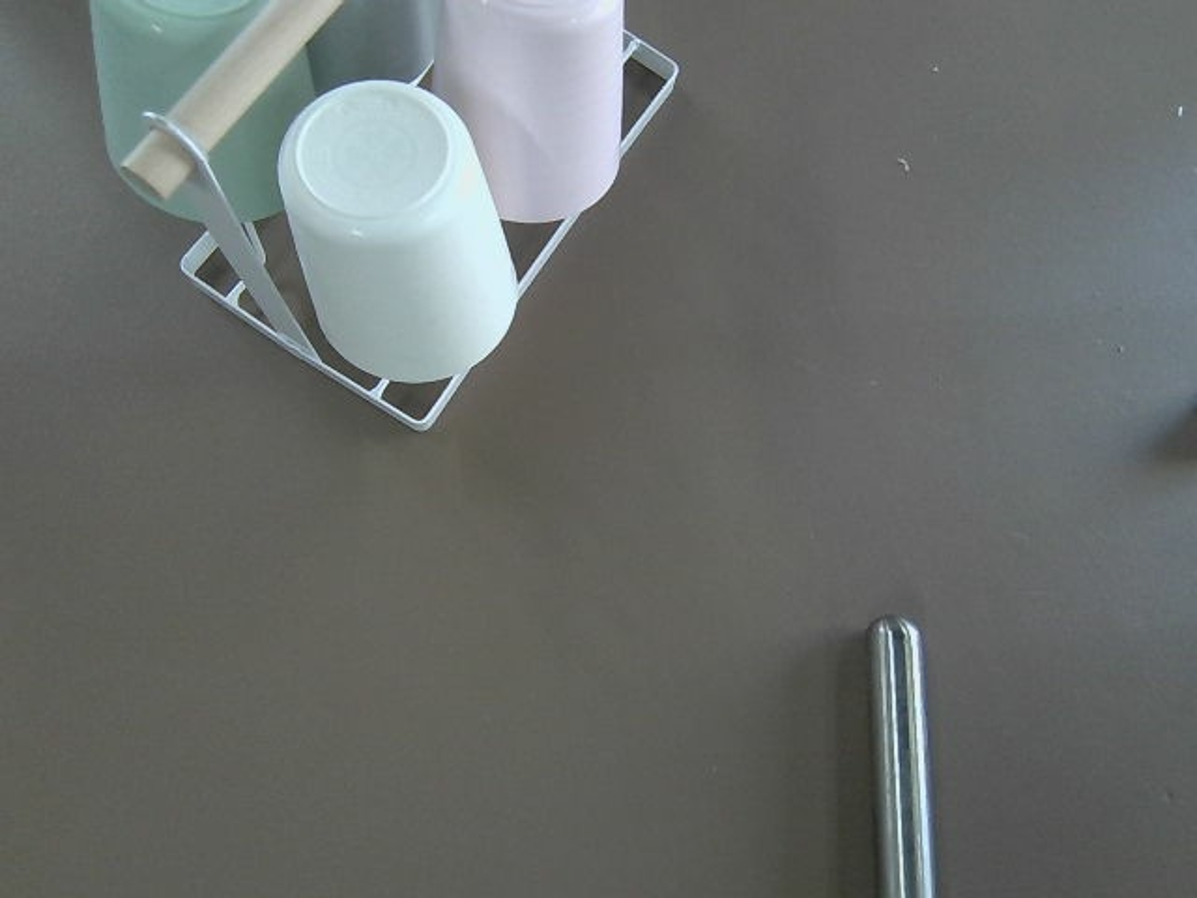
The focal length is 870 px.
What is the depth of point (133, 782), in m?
0.355
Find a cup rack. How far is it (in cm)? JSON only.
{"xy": [227, 234], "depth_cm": 28.2}
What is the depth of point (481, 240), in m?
0.278
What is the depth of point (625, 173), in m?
0.440
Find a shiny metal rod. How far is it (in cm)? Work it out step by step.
Location: (894, 644)
Endpoints: (876, 758), (928, 756)
Apparent span = √((928 - 876)² + (758 - 756)²) = 52 px
Actual span ≈ 2.2 cm
Distance from the camera = focal length · actual span / apparent span = 870 · 2.2 / 52 = 36.8 cm
